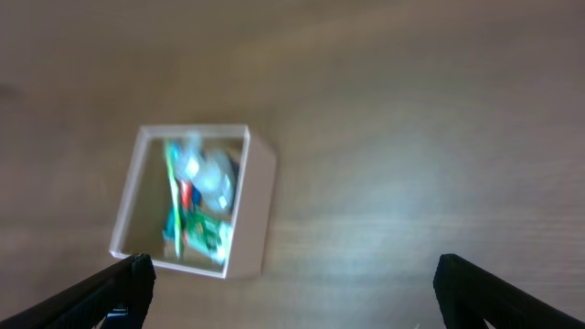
pixel column 256, row 17 vs pixel column 139, row 159, which is further away
Use a full sentence.
Ranking pixel column 256, row 17 and pixel column 139, row 159 by depth, the farther comes out as pixel column 256, row 17.

How far into the scene is pixel column 341, row 211, counting from the camera in cm? Use a full sentence.
Pixel column 341, row 211 has a depth from the camera of 43.4cm.

What's the length of the vector from pixel column 570, row 252 to pixel column 419, row 110 in cm? Use a full sentence.
The distance from pixel column 570, row 252 to pixel column 419, row 110 is 24.6cm.

